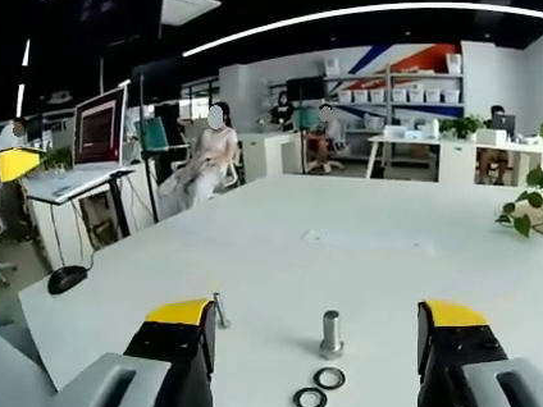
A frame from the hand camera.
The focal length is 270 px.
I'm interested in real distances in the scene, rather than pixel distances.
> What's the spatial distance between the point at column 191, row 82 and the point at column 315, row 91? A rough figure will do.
around 10 feet
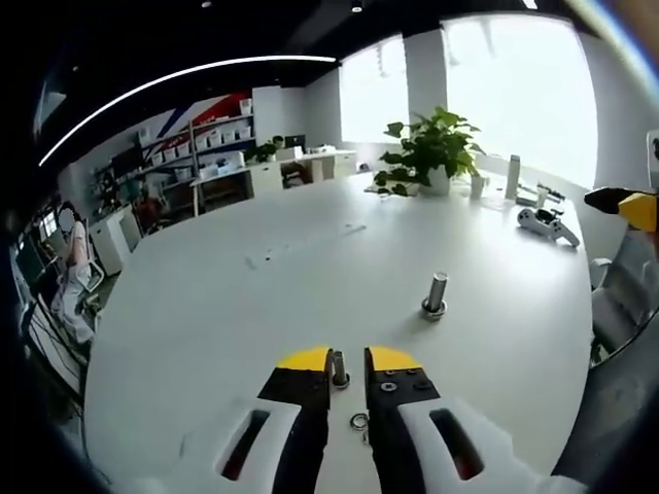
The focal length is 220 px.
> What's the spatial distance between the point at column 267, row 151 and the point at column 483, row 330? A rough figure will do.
around 11 feet
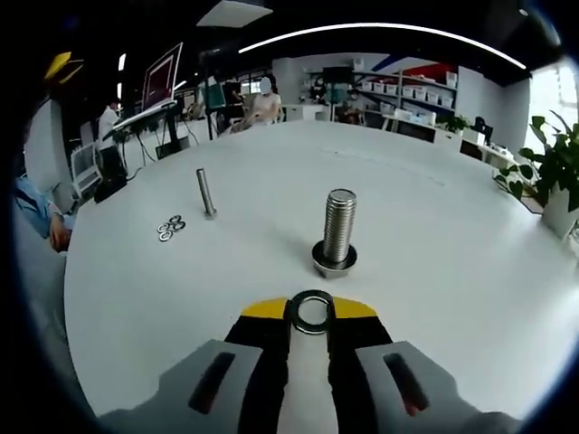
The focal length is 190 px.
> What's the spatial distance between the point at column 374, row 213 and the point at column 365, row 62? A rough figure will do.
around 14 feet
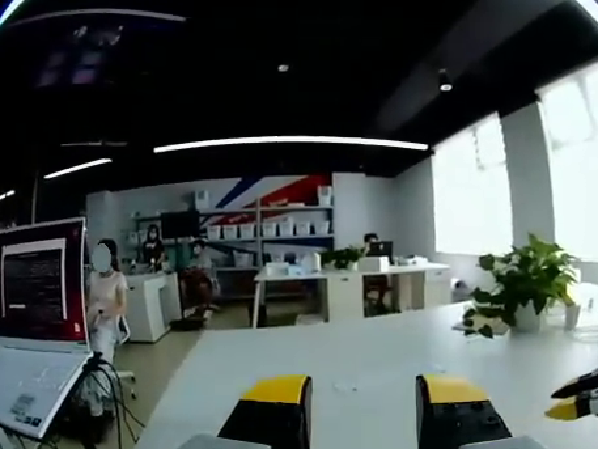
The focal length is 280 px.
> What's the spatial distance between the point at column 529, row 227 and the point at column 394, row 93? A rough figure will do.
around 8 feet
